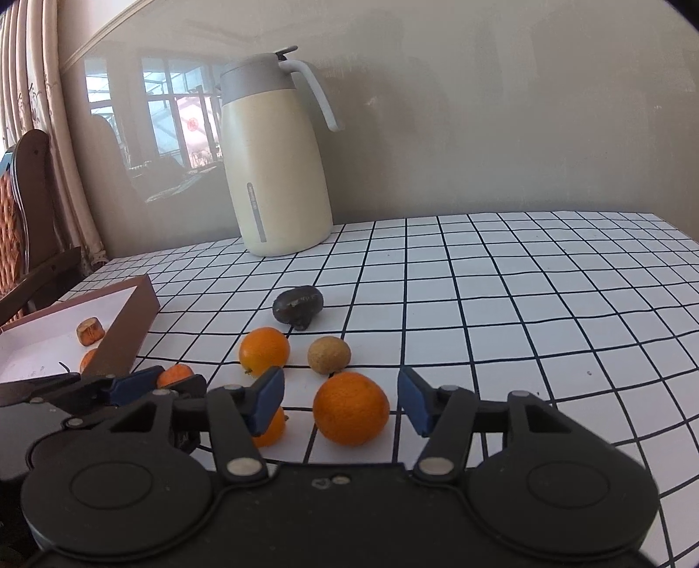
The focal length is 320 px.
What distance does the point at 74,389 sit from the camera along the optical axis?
125mm

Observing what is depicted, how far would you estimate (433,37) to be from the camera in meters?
0.344

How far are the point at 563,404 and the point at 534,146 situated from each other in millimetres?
410

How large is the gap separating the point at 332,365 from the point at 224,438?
140mm

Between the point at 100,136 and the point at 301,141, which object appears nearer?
the point at 301,141

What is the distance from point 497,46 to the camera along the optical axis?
1.075ft

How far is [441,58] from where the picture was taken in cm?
36.0

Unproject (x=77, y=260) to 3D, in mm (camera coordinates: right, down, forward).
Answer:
(-619, -85, 570)

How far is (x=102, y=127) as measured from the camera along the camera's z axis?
49.8 cm

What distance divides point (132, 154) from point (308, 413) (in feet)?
2.116

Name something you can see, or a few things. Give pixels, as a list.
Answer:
- wooden chair [26,219]

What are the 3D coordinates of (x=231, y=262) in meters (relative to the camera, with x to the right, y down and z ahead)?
(-0.153, -0.047, 0.432)

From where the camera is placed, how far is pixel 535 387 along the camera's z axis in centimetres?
16.4

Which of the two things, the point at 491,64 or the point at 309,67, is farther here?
the point at 491,64

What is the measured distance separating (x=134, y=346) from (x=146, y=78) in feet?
1.735

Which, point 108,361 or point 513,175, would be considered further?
point 513,175

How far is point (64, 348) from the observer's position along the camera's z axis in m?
0.292

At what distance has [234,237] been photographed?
1.869 feet
